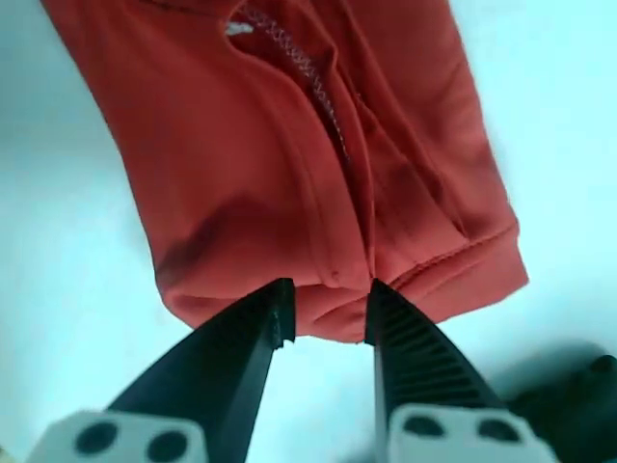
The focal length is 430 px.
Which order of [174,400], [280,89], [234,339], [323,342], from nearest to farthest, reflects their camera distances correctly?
[174,400] → [234,339] → [280,89] → [323,342]

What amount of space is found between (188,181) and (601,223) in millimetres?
159

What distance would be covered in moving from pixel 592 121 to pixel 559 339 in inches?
3.75

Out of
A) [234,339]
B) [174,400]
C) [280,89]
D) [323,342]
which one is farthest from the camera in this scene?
[323,342]

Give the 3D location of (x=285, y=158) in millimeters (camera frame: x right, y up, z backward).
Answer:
(-11, 25, -150)

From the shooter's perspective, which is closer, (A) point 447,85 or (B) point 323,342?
(A) point 447,85

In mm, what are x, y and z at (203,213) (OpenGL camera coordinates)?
(-42, 7, -160)

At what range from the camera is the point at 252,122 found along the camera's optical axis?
14.8 cm

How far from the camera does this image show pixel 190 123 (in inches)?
5.92

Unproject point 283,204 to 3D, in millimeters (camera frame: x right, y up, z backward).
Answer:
(-12, 10, -155)

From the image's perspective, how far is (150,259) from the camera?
0.177 m

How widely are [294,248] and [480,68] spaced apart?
0.088 meters

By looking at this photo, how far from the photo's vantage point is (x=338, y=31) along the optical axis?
13.8cm

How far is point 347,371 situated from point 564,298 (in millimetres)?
99

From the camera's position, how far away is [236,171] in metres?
0.155

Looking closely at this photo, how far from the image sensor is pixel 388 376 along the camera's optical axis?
91 mm

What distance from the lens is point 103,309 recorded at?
0.610 feet

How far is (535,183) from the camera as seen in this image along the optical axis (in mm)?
164

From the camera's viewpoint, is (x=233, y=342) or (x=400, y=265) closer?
(x=233, y=342)

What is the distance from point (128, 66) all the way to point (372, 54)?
0.079 m

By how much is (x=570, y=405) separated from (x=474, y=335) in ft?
0.158

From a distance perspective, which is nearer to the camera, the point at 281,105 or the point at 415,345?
the point at 415,345

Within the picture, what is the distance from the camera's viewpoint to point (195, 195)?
15.9 cm
